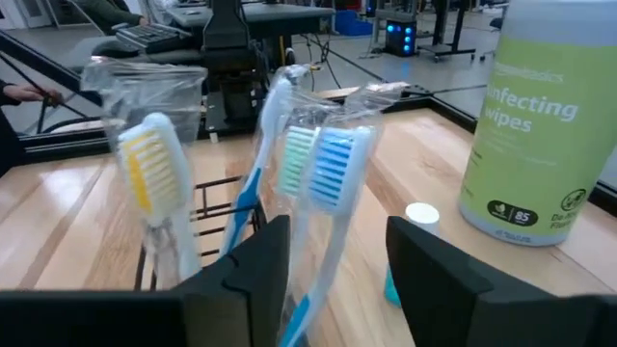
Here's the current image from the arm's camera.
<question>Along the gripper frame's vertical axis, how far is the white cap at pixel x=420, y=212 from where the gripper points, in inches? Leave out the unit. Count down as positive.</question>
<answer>1.7</answer>
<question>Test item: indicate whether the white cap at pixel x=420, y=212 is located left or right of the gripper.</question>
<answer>right</answer>
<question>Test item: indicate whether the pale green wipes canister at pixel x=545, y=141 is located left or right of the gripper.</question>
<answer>right</answer>
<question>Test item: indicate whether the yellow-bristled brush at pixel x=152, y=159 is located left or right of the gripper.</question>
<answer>left</answer>
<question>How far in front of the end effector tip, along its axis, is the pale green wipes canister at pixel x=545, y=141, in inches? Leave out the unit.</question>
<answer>5.8</answer>
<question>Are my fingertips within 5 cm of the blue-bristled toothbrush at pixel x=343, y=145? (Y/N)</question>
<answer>Y</answer>
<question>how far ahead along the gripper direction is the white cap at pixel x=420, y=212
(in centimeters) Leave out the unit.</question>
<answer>9.4</answer>
